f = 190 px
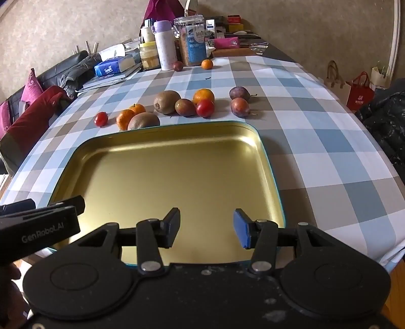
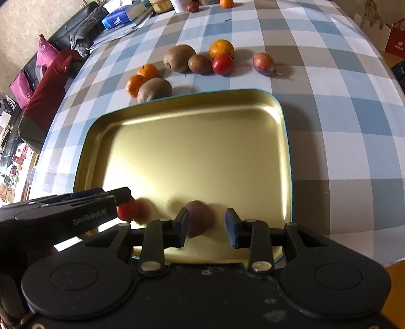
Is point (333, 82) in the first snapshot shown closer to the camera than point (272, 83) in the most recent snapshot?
no
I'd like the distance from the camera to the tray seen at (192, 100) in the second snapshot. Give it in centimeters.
25.4 cm
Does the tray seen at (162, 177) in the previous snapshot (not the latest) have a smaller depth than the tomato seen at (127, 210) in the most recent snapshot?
no
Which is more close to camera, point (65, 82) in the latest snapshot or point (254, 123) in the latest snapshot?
point (254, 123) in the latest snapshot
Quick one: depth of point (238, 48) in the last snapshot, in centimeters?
30.8 cm
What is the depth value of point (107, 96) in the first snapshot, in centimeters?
53.0 cm
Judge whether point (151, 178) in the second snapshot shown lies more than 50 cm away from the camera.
no
